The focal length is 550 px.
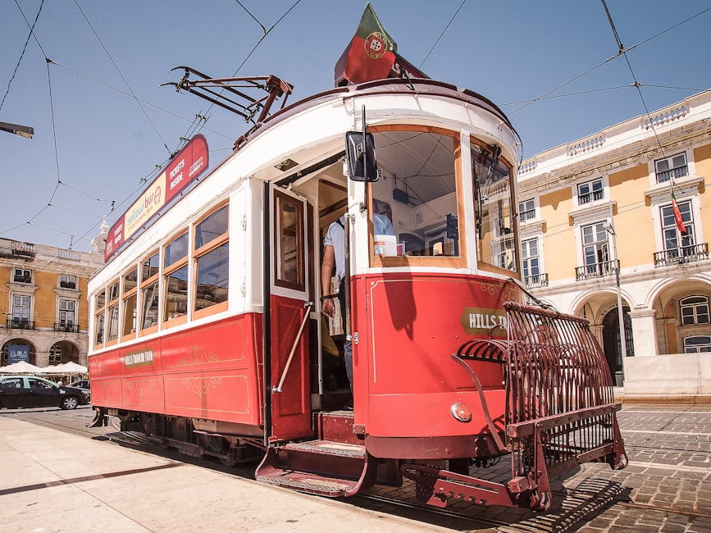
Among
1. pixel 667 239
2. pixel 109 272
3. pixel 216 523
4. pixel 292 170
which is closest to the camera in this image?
pixel 216 523

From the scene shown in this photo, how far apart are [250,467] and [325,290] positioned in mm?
2600

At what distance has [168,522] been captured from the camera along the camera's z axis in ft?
11.4

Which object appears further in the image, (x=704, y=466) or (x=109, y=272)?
(x=109, y=272)

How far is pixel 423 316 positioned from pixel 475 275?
52cm

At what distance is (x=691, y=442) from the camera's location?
724cm

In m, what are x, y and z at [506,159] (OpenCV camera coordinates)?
(1.24, -0.88, 4.58)

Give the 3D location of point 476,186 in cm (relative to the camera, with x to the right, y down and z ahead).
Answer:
(91, -60, 421)

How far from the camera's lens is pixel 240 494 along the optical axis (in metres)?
4.23

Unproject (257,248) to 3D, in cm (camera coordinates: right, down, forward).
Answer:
(-86, -16, 478)

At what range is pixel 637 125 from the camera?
990 inches

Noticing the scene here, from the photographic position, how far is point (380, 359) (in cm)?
373

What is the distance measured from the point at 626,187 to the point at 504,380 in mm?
24952

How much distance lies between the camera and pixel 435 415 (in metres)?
3.53

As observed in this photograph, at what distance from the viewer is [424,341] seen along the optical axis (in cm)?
371

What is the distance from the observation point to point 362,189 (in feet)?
13.2

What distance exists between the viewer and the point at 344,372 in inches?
208

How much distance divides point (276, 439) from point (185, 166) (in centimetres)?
331

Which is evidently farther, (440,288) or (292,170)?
(292,170)

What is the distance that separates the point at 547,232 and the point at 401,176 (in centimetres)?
2554

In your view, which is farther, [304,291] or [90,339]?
[90,339]

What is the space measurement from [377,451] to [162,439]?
4747mm

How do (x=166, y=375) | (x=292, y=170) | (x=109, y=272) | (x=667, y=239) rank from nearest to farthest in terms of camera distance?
(x=292, y=170) < (x=166, y=375) < (x=109, y=272) < (x=667, y=239)
